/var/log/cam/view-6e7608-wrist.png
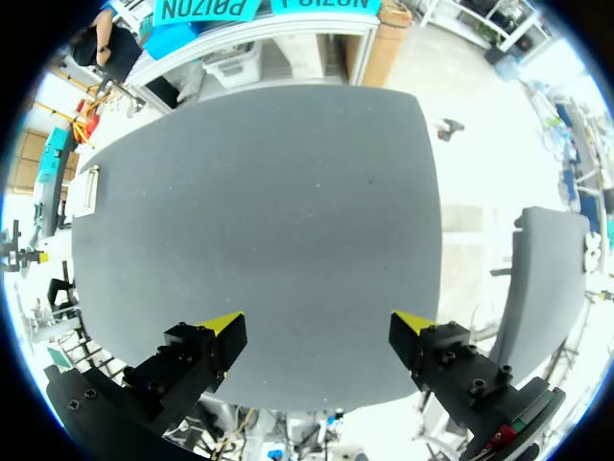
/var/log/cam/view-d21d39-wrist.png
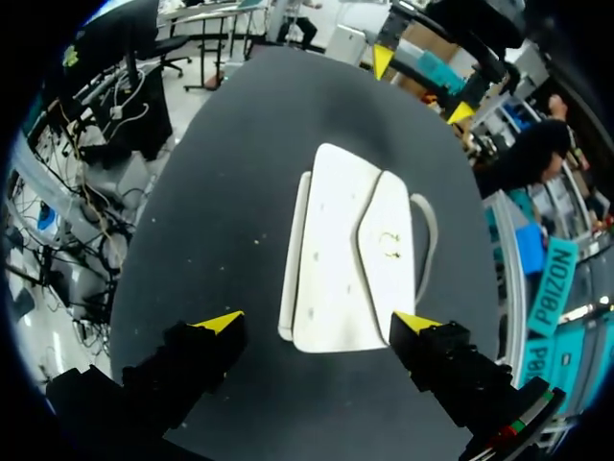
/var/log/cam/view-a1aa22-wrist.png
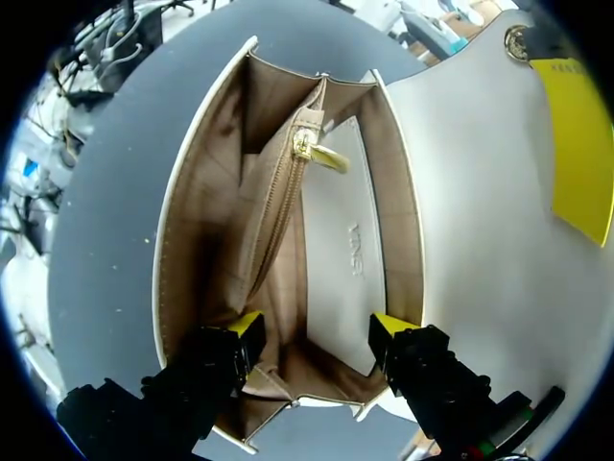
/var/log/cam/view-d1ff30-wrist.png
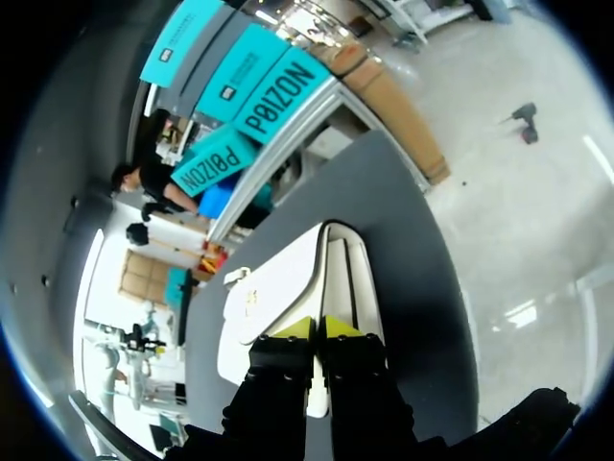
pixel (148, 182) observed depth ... 1.016 m.
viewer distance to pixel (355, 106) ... 0.549 m.
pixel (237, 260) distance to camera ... 0.440 m.
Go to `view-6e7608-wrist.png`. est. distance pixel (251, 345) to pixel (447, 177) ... 1.502 m.
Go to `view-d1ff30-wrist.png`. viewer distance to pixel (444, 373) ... 0.087 m.
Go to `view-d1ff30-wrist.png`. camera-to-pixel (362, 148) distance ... 0.224 m.
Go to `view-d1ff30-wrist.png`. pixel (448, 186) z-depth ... 0.896 m.
